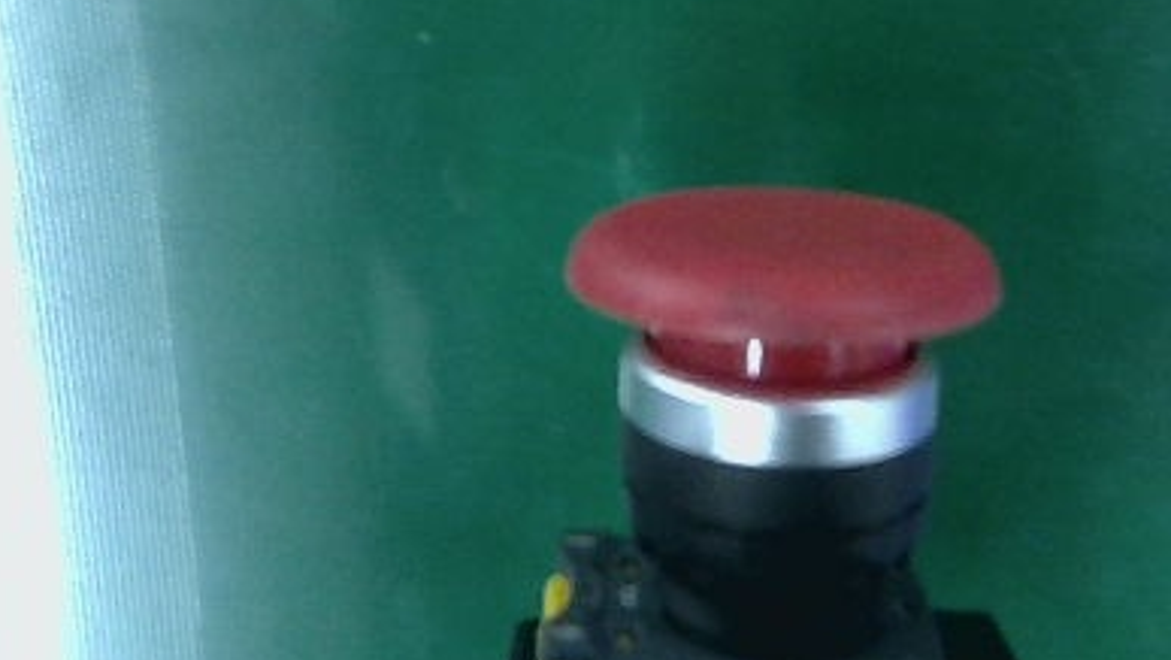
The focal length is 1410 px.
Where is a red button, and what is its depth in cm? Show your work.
Position in the image: (757, 286)
Edges: (573, 289), (1000, 289)
Size in the image = 1000 − 573 = 427 px
Real size ≈ 4.4 cm
Distance = focal length × real size / size in the image = 1410 × 4.4 / 427 = 14.5 cm
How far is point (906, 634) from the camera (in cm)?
14.2
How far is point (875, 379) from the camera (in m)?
0.137
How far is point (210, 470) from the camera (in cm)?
19.1
